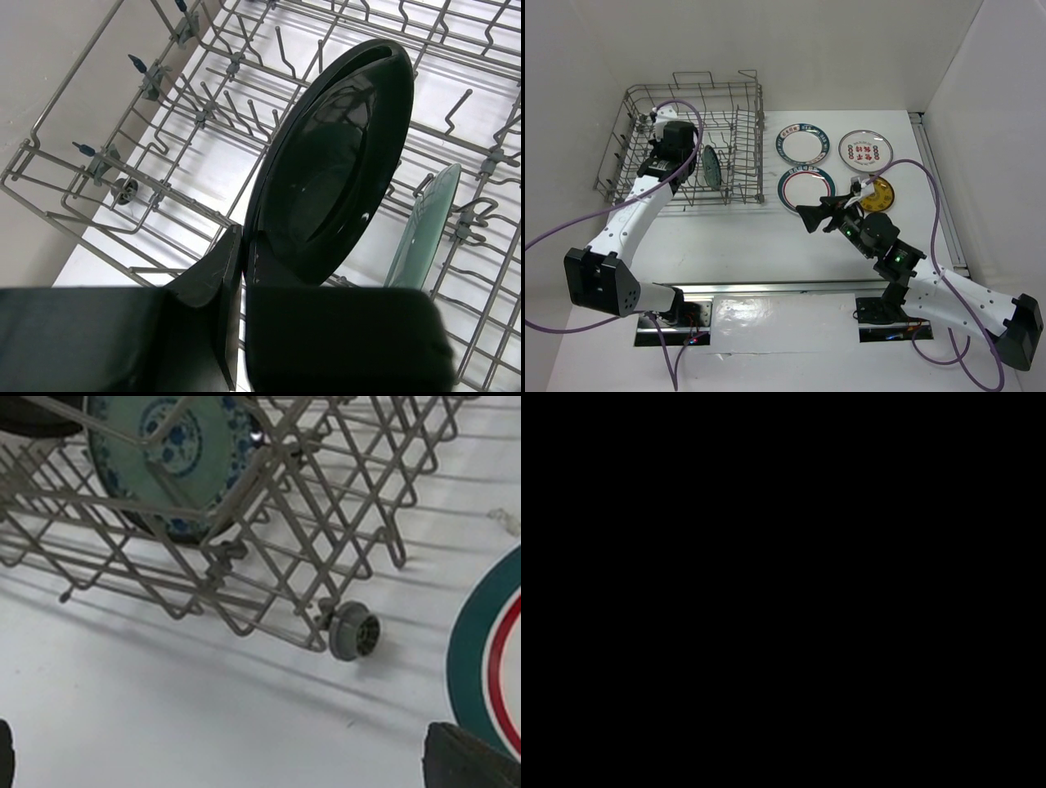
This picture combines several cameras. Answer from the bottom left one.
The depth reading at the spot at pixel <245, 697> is 18.2 in.
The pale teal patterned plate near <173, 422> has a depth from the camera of 11.7 in.
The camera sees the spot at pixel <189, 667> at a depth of 19.8 in.
